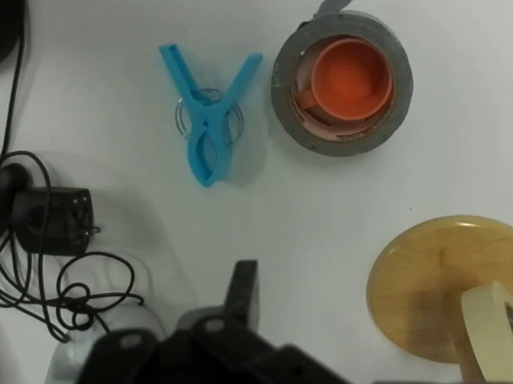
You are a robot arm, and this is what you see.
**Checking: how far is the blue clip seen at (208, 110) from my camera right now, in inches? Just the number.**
15.5

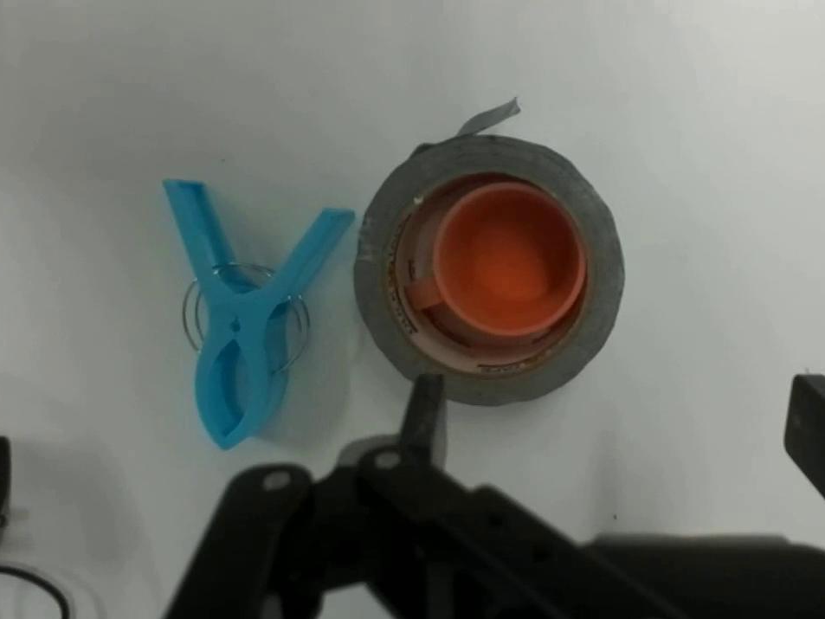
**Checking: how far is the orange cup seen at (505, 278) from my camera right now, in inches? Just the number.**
10.7

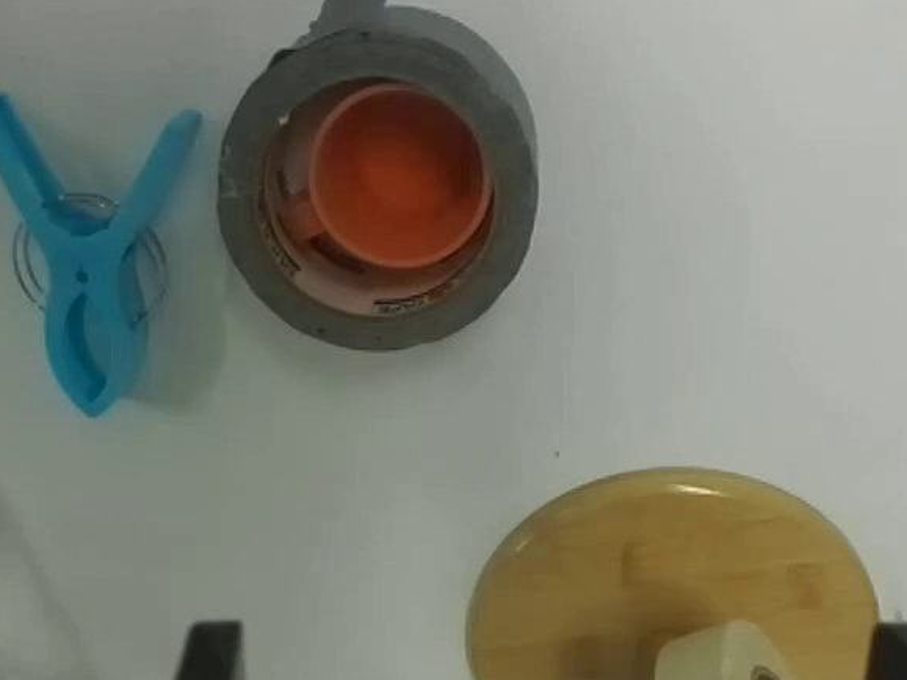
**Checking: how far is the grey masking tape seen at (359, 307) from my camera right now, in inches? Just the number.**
15.1

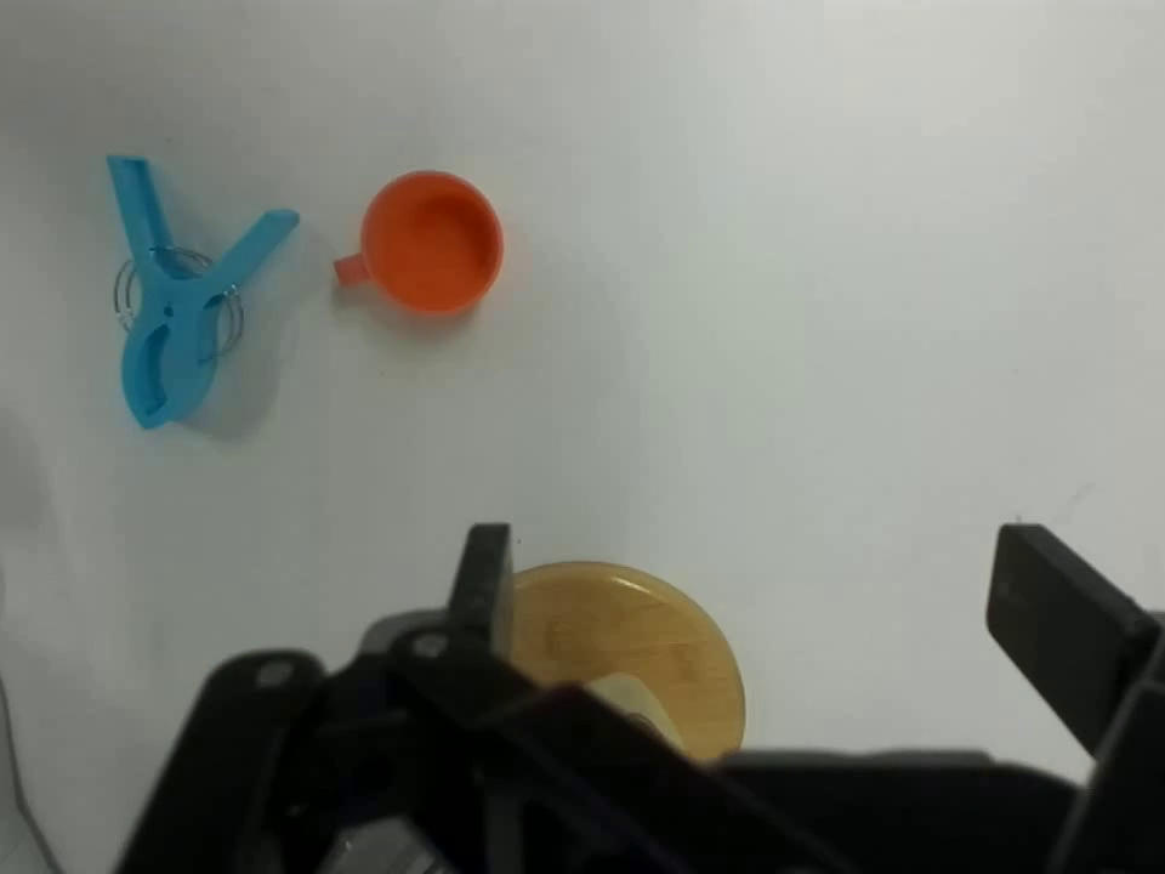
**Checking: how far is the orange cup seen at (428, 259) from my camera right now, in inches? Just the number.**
15.3

